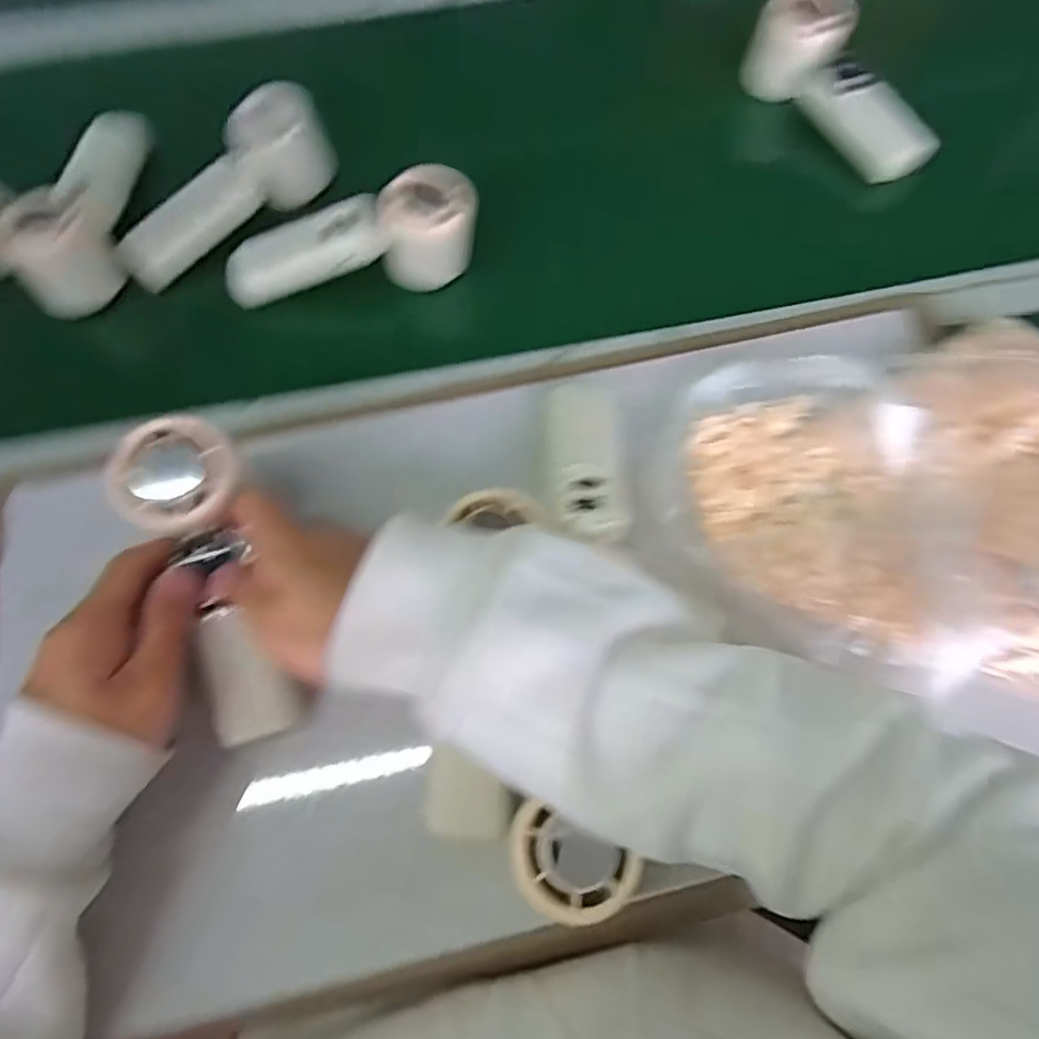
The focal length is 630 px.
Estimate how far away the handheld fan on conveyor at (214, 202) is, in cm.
45.0
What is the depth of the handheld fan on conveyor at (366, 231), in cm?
43.2
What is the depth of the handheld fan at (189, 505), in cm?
30.8
